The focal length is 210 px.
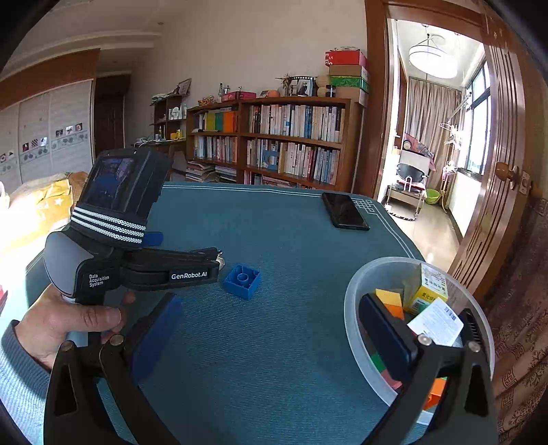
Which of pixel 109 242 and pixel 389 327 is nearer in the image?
pixel 389 327

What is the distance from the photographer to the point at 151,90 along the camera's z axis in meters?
2.43

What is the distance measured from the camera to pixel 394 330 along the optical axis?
71 millimetres

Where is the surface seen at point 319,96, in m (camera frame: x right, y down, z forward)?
(0.291, -0.817, 1.034)

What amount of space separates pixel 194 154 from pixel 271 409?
2179mm

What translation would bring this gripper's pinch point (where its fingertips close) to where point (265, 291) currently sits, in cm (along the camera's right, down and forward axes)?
(-0.6, 3.1, 11.4)

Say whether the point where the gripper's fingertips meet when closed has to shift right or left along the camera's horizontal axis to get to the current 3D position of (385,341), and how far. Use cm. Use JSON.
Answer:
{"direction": "right", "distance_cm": 5.0}

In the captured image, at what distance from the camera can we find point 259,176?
59.61 inches

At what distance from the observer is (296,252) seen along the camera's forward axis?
1.021 feet

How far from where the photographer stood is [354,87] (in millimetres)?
855

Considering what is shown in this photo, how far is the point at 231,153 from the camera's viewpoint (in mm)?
1612

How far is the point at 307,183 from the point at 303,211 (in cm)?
87.0

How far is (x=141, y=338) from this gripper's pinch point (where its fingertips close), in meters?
0.08

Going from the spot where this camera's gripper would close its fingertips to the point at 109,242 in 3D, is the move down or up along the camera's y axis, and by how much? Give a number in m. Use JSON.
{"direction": "up", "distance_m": 0.031}

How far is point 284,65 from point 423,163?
3760 millimetres

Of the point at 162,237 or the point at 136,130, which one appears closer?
the point at 162,237

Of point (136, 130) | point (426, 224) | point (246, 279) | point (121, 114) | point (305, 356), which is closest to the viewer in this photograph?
point (305, 356)

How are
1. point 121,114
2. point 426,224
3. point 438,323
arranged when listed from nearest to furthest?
point 438,323 < point 426,224 < point 121,114

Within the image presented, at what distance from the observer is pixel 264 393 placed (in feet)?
0.46

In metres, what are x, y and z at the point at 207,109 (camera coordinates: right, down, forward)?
(-0.569, -1.132, 1.618)

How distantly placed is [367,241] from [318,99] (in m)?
0.98

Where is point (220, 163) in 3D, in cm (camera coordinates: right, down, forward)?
(-42.3, -59.8, 168.4)

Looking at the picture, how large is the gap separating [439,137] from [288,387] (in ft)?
16.69

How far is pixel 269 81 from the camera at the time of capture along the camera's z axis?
50.30 inches

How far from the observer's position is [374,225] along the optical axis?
41.0 centimetres

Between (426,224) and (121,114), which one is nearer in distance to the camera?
(426,224)

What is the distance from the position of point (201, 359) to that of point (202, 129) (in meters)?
2.06
